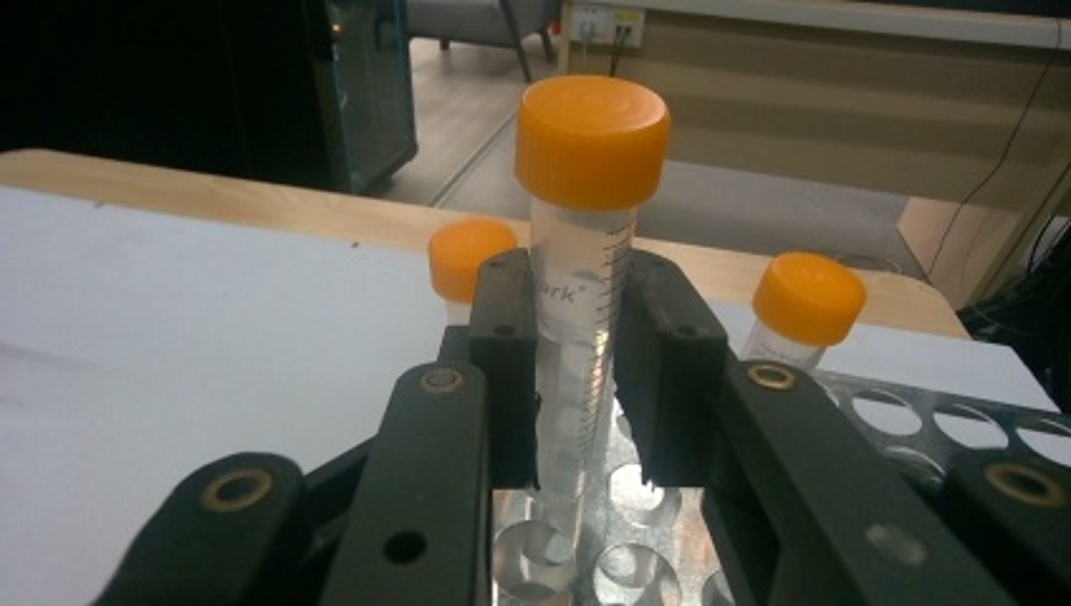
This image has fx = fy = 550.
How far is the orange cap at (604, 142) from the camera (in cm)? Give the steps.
Physical size ≈ 1.8 cm
Opposite edges: (516, 142), (665, 142)
Size in the image = 665 - 516 = 149 px
Depth = focal length * physical size / size in the image = 550 * 1.8 / 149 = 6.6 cm
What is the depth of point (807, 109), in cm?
128.9
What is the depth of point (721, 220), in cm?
192.1
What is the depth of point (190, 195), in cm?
45.4
